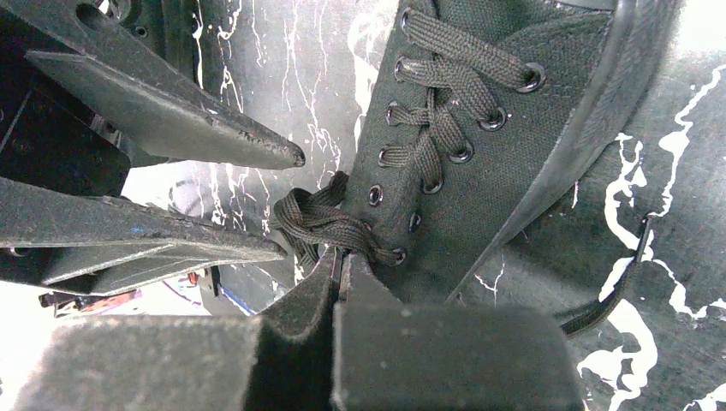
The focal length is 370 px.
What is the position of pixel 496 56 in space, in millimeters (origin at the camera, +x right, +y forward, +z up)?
(40, 111, 46)

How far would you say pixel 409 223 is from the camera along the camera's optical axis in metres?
0.15

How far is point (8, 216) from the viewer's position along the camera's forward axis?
91 mm

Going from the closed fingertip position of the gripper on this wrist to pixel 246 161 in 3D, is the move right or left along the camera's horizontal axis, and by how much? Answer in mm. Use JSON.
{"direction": "left", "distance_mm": 41}

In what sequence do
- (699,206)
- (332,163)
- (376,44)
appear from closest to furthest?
(699,206) < (376,44) < (332,163)

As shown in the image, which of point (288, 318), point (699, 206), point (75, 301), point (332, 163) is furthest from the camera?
point (75, 301)

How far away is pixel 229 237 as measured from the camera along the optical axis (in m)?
0.12

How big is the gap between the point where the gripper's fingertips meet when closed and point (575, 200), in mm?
96

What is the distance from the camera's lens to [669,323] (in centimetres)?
13.9

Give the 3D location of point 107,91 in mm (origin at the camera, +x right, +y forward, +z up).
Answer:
(-83, 119, 38)

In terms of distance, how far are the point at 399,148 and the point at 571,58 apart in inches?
2.37

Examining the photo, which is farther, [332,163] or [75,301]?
[75,301]

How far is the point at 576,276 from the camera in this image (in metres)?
0.16

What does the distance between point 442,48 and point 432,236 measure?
7.1 centimetres

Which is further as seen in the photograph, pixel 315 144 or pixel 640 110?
pixel 315 144

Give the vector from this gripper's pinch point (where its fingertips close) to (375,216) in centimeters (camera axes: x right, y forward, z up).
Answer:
(1.3, 0.2, 1.5)

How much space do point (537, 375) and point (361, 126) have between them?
0.20 m

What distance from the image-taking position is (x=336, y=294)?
3.88 inches

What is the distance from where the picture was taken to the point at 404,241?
15.1cm

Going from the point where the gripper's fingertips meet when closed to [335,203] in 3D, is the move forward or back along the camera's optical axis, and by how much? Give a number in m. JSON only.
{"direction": "forward", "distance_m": 0.020}

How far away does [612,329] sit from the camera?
0.504 ft

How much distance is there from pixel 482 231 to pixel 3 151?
0.16 metres

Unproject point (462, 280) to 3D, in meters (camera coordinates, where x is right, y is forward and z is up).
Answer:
(0.043, 0.159, -0.031)

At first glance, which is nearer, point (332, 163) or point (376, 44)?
point (376, 44)

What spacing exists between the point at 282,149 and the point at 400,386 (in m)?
0.12

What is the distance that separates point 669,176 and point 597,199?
0.02m

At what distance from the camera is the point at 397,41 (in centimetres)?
13.7
